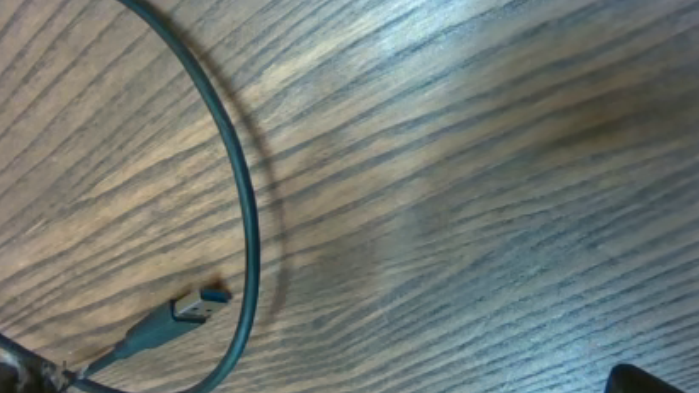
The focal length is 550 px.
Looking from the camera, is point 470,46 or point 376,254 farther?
point 376,254

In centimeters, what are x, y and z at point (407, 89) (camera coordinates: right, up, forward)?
(1.5, 2.9, 14.7)

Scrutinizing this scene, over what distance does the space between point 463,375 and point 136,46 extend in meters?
0.141

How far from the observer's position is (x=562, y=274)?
0.149m

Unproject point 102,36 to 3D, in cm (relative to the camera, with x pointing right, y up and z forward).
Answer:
(-7.7, 5.0, 17.0)

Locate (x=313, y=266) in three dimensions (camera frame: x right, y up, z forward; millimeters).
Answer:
(-11, -21, 171)

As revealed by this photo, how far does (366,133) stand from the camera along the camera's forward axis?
0.154 meters

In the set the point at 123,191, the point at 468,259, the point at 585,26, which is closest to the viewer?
the point at 585,26

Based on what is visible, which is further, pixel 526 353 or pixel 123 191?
pixel 123 191

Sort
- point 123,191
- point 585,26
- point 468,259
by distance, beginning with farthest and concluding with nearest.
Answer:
point 123,191, point 468,259, point 585,26

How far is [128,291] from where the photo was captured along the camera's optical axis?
0.644 ft

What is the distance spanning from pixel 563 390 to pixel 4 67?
0.207 m

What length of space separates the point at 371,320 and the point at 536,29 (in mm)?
95

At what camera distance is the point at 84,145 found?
18.4 centimetres

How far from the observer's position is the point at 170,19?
161mm

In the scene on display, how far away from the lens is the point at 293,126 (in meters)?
0.160

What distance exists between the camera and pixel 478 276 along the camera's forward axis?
15.6cm

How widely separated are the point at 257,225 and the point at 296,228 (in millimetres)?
12

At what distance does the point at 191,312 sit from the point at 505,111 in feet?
0.395

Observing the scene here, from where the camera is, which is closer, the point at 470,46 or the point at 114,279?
the point at 470,46

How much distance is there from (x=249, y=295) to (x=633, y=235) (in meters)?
0.109

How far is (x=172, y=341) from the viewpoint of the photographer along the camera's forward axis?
0.197 m

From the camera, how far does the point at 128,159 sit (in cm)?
18.0
